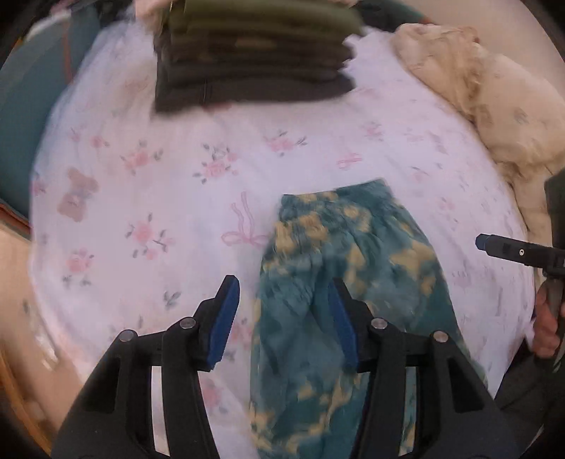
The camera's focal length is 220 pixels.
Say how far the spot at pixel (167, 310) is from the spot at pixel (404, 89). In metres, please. Best guess: 0.639 metres.
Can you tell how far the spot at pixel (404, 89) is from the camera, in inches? 16.0 inches.
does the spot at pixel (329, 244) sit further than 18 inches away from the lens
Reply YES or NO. NO.
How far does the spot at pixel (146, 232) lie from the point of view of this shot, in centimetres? It's about 19.6 centimetres away.
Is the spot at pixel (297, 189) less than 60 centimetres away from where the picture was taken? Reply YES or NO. YES.
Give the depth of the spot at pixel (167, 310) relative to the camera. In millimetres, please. 177 millimetres or so.
